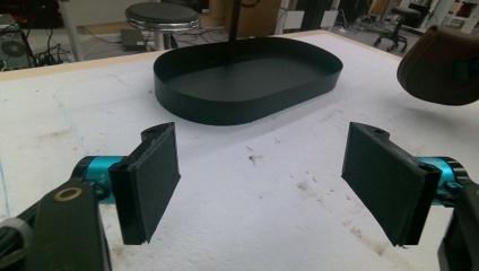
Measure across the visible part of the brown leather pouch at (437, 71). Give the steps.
True size ≈ 10.0 cm
Edge pixels: (437, 26), (437, 103)
Apparent size = 103 - 26 = 77 px
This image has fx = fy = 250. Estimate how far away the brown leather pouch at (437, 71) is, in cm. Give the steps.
Depth = focal length * true size / apparent size = 250 * 10.0 / 77 = 32.5 cm
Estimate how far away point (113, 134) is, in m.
0.223
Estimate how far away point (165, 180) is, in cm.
9.2
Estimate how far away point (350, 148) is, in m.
0.103
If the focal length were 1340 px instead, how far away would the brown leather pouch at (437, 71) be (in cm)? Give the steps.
Depth = focal length * true size / apparent size = 1340 * 10.0 / 77 = 174.0 cm
